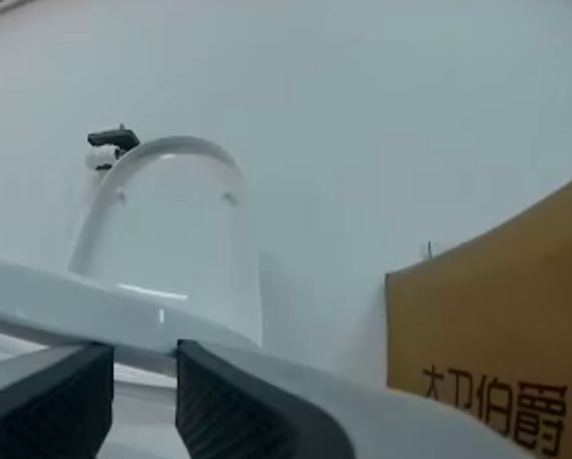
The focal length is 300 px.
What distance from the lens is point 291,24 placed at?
1.14 meters

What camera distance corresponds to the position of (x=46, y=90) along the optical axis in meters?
0.97

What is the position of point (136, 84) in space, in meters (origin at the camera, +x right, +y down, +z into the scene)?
(-0.545, -0.576, 1.003)

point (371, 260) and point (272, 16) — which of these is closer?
point (371, 260)

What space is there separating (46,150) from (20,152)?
14.7 cm

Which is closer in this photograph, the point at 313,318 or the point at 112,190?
the point at 112,190

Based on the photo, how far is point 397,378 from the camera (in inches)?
28.92

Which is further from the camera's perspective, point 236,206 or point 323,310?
point 323,310

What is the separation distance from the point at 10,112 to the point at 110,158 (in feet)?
2.57

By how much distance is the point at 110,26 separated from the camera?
3.639 feet

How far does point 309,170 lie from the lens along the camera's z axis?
941mm

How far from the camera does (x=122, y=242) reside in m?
0.59

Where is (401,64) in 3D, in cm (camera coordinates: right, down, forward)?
(46.3, -57.7, 109.8)

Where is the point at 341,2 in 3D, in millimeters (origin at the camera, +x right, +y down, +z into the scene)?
(318, -946, 1196)

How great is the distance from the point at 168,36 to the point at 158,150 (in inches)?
29.88

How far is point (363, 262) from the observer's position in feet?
2.87

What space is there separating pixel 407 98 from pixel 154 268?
3.235 ft

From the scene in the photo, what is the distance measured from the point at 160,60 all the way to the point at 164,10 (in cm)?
36.7

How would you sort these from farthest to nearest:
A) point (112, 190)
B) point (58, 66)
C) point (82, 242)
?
point (58, 66) → point (112, 190) → point (82, 242)

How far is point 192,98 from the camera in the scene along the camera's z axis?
3.255 ft

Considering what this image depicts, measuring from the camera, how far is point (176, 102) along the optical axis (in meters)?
0.98

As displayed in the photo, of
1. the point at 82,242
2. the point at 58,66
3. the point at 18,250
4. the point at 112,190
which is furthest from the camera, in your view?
the point at 58,66

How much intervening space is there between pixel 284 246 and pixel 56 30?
1638 mm
